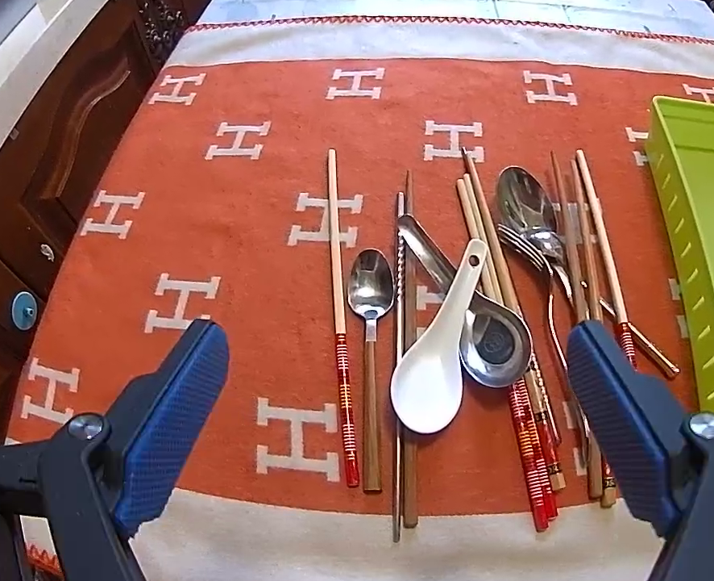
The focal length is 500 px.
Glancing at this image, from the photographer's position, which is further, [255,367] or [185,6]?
[185,6]

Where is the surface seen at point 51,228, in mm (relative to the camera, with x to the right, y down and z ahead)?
(-314, -46, 437)

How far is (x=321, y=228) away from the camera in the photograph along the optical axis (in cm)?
33.7

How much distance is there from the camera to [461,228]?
328mm

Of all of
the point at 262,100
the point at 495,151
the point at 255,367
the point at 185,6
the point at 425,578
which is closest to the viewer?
the point at 425,578

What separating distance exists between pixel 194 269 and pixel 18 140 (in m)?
0.23

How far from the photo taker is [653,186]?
33.0 cm

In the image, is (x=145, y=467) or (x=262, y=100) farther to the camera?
(x=262, y=100)

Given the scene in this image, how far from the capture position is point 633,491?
0.254 ft

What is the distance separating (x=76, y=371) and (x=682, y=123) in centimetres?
49.1

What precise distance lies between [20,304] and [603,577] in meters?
0.49

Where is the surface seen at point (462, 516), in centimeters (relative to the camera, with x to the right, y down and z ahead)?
(5.2, 12.3, 24.2)

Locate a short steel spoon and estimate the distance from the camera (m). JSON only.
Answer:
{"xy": [492, 340], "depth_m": 0.276}

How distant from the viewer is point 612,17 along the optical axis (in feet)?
1.47

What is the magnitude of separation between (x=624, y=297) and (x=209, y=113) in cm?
36.3

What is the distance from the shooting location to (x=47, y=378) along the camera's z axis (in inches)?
11.53

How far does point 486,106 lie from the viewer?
15.05 inches

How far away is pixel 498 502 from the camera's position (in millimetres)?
244

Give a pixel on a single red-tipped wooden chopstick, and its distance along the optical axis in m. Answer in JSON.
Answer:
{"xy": [335, 258], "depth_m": 0.321}
